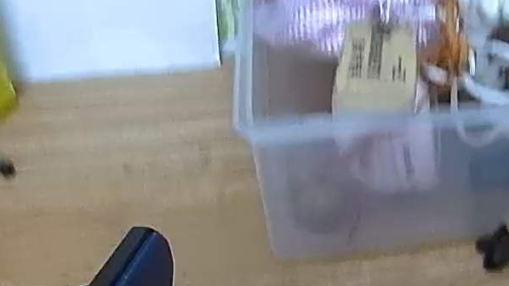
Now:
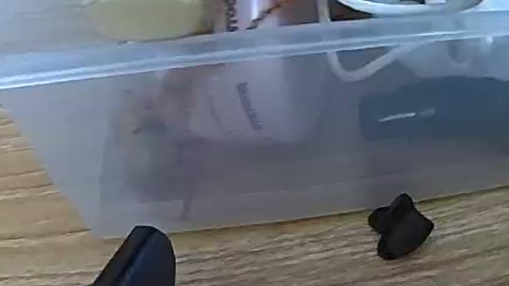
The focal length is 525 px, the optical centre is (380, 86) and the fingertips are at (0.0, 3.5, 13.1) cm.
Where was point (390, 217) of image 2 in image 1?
[493, 240]
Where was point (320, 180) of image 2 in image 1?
[442, 216]
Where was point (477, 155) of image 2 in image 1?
out of view
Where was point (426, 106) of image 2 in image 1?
out of view
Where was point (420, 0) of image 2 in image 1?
out of view
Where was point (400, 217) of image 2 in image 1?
[499, 240]
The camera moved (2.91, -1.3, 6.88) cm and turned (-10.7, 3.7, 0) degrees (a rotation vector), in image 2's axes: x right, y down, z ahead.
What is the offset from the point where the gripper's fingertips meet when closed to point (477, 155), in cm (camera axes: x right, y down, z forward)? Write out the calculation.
Match in image 1: out of view, so can't triangulate
Depth by eye ≈ 14.1 cm
Right of the camera = (x - centre x) * depth / focal length = (477 - 380) * 14.1 / 525 = 2.6 cm
Down from the camera = (y - centre y) * depth / focal length = (155 - 86) * 14.1 / 525 = 1.9 cm
Offset = (right, down, depth) - fingertips = (2.6, 1.9, 14.1) - (0.0, 3.5, 13.1) = (2.6, -1.6, 1.0) cm
Would closing now pinch that exact spot? maybe
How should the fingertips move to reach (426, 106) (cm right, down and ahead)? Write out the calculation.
Match in image 1: out of view, so can't triangulate
Depth by eye ≈ 11.6 cm
Right of the camera = (x - centre x) * depth / focal length = (426 - 380) * 11.6 / 525 = 1.0 cm
Down from the camera = (y - centre y) * depth / focal length = (106 - 86) * 11.6 / 525 = 0.4 cm
Offset = (right, down, depth) - fingertips = (1.0, 0.4, 11.6) - (0.0, 3.5, 13.1) = (1.0, -3.1, -1.5) cm
Would closing now pinch that exact spot? no
